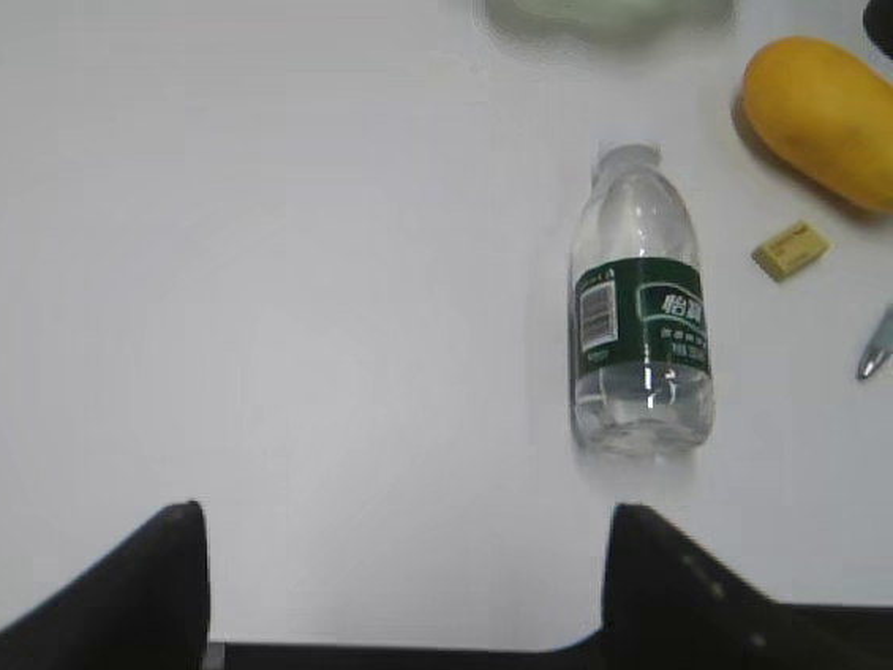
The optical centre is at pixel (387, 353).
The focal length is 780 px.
Q1. How would the fingertips need to move, in m along the camera axes x forward, y left, z up, to reach the bottle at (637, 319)? Give x, y, z.
A1. (0.228, -0.109, 0.050)

Q2. xyz of the yellow eraser relative to the camera, in m, axes x forward, y left, z up.
A2. (0.420, -0.221, 0.057)

Q3. Determine where the smooth yellow-orange mango lies with respect to the gripper's fingertips, reporting x, y, z in m with camera axes x forward, y left, z up.
A3. (0.300, -0.228, 0.169)

